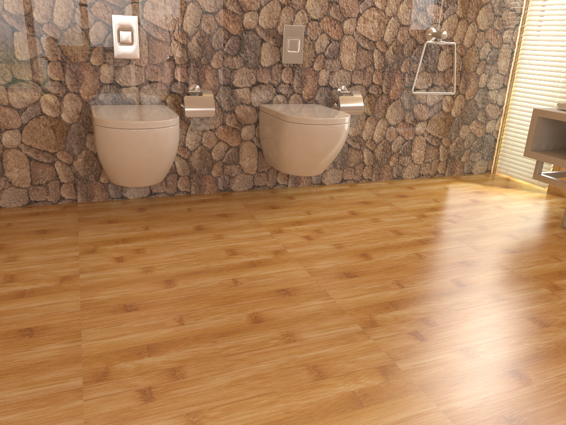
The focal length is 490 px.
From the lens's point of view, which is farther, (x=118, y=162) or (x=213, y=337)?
(x=118, y=162)

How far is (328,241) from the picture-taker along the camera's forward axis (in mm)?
2243

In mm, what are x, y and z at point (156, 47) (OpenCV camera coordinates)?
(-631, -821, 2448)

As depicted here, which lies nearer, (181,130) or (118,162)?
(118,162)

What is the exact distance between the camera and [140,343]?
1443mm

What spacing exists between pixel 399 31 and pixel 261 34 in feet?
2.85

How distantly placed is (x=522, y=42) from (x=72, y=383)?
3350 millimetres

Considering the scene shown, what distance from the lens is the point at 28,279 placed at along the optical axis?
1.78m

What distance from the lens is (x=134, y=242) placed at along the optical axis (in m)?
2.13

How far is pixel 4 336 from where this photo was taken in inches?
57.0

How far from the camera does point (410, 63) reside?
302 cm

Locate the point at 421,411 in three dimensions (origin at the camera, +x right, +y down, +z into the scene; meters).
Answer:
(0.35, 0.50, 1.23)

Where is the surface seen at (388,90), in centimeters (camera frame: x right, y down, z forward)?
(65, -75, 303)

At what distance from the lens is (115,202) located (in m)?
2.61

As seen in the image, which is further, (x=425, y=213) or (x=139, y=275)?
(x=425, y=213)

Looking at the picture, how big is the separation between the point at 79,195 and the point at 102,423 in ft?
5.38

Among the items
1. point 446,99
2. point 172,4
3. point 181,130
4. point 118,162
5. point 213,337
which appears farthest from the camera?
point 446,99

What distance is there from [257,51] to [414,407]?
6.59ft

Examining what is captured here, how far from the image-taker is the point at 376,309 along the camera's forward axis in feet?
5.55

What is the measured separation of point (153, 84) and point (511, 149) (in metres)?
2.45

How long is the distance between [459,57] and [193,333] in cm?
255

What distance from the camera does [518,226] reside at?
2.55 meters

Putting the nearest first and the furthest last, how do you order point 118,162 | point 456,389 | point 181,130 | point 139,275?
point 456,389 < point 139,275 < point 118,162 < point 181,130
